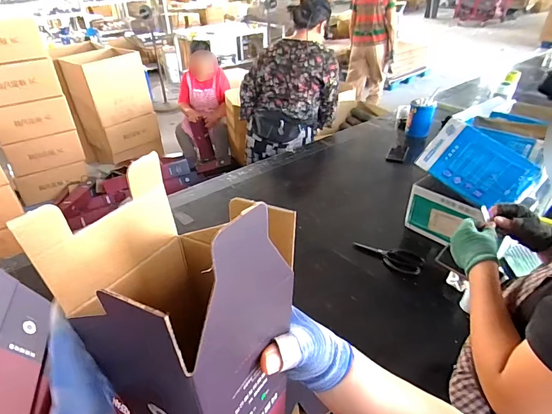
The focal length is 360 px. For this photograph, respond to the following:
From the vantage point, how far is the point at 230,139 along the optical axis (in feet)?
9.146

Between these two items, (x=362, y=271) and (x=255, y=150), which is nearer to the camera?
(x=362, y=271)

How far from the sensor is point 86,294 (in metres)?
0.221

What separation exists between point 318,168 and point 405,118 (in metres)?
0.481

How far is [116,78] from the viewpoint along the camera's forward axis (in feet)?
8.497

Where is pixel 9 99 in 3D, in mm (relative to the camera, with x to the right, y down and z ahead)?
(-1596, -631, 2119)

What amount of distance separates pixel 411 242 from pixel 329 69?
91.8 centimetres

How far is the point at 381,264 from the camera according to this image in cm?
104.9

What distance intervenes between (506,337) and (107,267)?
593 millimetres

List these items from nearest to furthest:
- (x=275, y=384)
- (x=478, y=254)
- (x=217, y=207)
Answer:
(x=275, y=384) → (x=478, y=254) → (x=217, y=207)

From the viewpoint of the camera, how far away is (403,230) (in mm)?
1202

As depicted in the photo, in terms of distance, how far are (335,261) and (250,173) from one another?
0.567 meters

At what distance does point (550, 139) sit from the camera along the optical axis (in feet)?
2.778

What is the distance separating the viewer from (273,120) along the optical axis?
5.683 ft

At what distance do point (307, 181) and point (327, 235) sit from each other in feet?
1.850

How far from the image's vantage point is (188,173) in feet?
8.040

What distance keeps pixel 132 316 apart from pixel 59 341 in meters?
0.050

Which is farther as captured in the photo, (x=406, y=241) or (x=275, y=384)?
(x=406, y=241)

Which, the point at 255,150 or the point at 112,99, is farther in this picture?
the point at 112,99

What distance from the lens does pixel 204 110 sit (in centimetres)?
278.2

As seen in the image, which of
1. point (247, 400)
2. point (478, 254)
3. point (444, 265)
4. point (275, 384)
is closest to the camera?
point (247, 400)

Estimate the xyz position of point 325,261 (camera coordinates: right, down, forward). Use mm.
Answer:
(144, 169, 1065)

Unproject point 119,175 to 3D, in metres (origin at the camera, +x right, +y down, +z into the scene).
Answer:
(-1.108, -0.211, 2.484)
